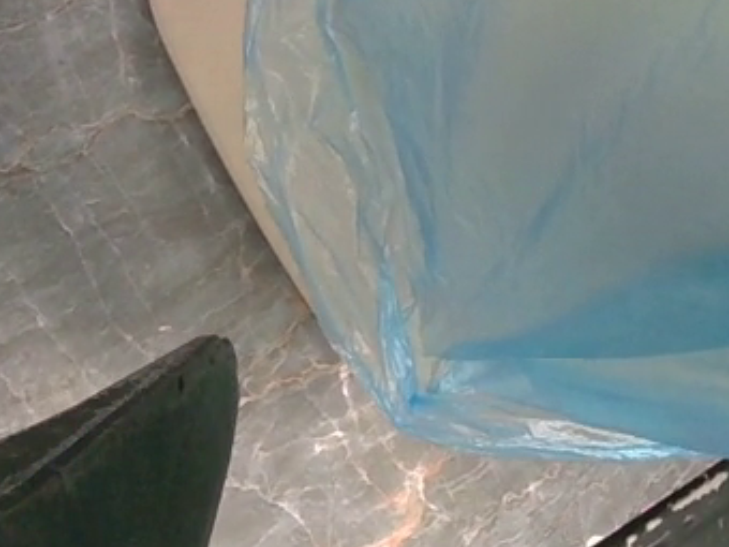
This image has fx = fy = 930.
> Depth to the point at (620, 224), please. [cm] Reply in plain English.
The point at (620, 224) appears at a camera distance of 15.0 centimetres.
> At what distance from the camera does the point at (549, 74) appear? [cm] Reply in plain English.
The z-distance from the camera to the point at (549, 74) is 14.7 centimetres.
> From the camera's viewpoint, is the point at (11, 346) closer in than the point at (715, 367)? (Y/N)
N.
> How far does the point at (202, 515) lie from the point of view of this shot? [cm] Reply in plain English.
The point at (202, 515) appears at a camera distance of 13.8 centimetres.
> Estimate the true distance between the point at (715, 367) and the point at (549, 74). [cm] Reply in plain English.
A straight line from the point at (715, 367) to the point at (549, 74) would be 5.7 centimetres long.
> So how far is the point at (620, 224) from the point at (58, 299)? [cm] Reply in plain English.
The Euclidean distance from the point at (620, 224) to the point at (58, 299) measures 17.1 centimetres.
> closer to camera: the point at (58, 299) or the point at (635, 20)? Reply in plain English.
Comparing the point at (58, 299) and the point at (635, 20), the smaller distance from the camera belongs to the point at (635, 20).
